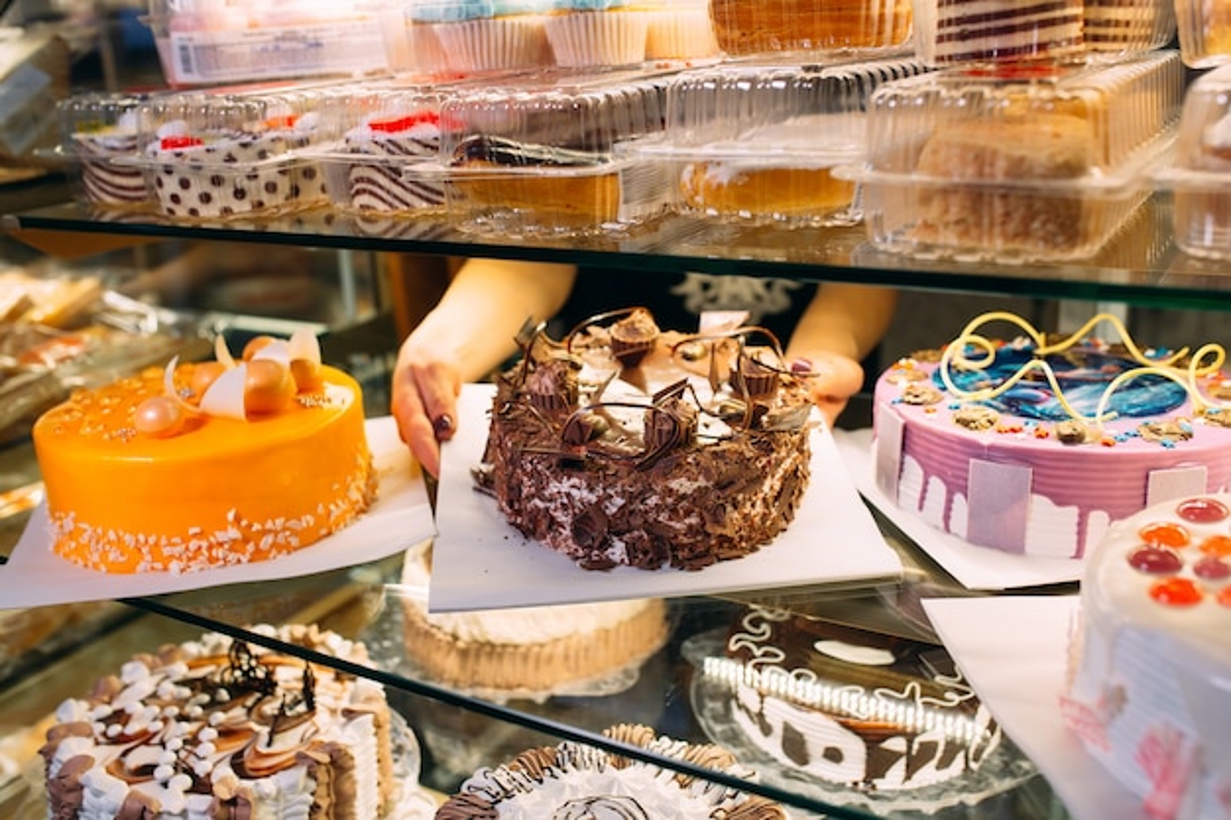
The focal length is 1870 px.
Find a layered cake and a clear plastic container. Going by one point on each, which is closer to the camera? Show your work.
Layered cake: at (207, 463), depth ≈ 131.6 cm
Clear plastic container: at (1015, 158), depth ≈ 99.3 cm
Compare the depths: 99.3 < 131.6
Closer: clear plastic container
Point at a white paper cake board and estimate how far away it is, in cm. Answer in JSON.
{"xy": [555, 579], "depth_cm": 124.1}
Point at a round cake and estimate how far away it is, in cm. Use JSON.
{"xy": [649, 443], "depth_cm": 121.0}
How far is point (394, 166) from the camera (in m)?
1.226
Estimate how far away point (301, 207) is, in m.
1.297
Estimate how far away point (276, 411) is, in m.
1.380
